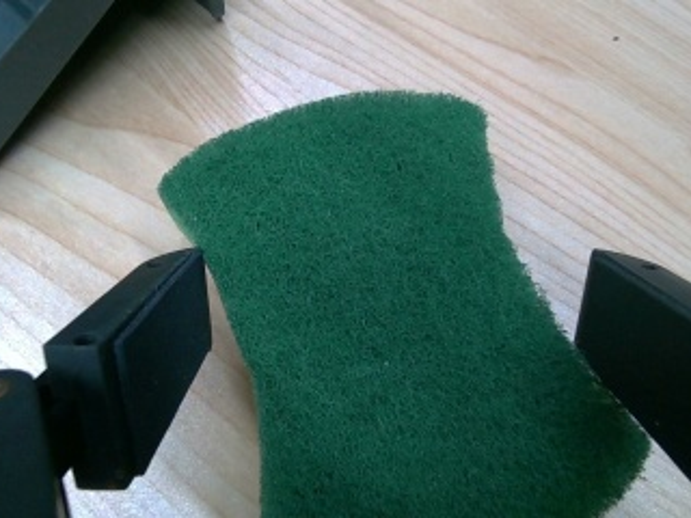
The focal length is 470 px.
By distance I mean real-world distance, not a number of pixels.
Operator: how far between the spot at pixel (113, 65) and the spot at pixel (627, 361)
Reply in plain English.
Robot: roughly 15.6 centimeters
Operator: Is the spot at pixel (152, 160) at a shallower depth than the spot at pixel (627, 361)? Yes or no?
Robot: No.
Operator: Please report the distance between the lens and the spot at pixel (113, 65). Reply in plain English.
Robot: 14.4 centimeters from the camera.
